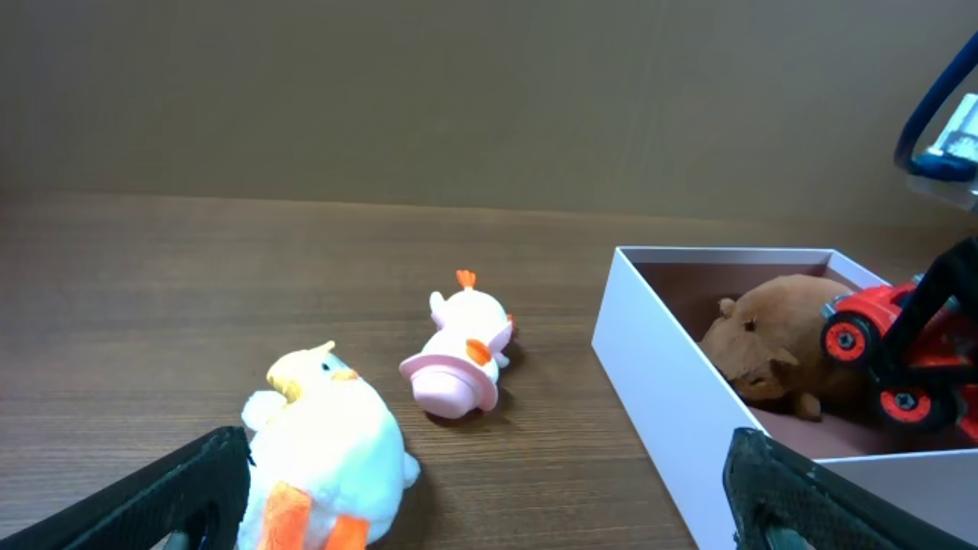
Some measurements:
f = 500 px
1. What's the approach distance from the fingertips to the white duck at (324, 459)?
Options: 0.052m | 0.084m | 0.135m | 0.216m
0.084m
2. How far does the white duck at (324, 459) sit to either side of the jaws?
Options: left: 0.070m | right: 0.070m
left: 0.070m
